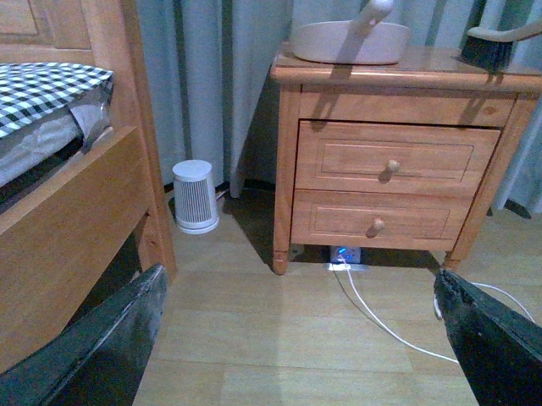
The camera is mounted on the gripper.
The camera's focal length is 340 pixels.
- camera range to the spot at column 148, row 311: 8.7cm
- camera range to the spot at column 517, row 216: 104.9cm
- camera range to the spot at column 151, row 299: 8.9cm
